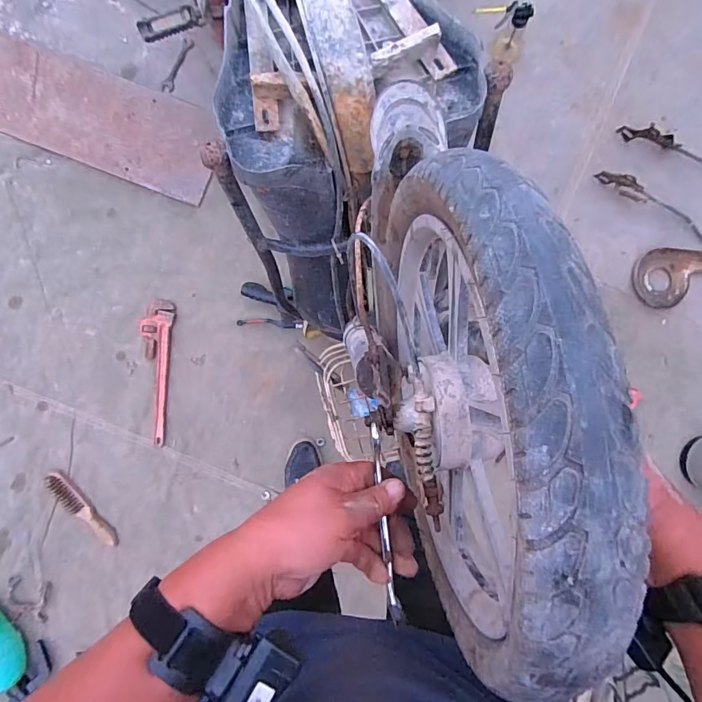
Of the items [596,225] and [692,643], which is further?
[596,225]

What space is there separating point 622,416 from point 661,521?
0.195 metres

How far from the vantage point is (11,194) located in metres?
1.084

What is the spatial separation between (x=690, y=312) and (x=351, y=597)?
1211 millimetres

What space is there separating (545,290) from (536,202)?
0.053 meters

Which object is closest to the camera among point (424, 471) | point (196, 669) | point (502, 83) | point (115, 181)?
point (196, 669)

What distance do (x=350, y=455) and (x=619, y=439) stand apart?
23.92 inches

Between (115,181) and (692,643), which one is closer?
(692,643)

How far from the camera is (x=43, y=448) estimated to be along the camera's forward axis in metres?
1.132

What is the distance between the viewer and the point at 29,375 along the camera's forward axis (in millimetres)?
1118

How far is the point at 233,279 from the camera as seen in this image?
1135 mm

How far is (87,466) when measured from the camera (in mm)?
1140

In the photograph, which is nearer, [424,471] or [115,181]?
[424,471]

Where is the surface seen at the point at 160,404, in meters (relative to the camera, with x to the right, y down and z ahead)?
(-0.512, 0.145, 1.139)

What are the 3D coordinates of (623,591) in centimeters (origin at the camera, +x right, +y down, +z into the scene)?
(11.2, 9.9, 17.5)

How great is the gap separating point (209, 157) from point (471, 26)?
1.055 meters

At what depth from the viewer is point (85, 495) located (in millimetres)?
1130

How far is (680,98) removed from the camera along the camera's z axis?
1.189 meters

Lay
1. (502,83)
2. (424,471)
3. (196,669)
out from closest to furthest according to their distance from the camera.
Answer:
1. (196,669)
2. (424,471)
3. (502,83)

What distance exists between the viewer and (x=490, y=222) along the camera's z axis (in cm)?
19.9

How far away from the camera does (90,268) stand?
3.690ft

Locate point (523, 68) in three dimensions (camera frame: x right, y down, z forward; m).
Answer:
(0.483, -0.790, 1.184)

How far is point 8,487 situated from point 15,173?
82.6 centimetres
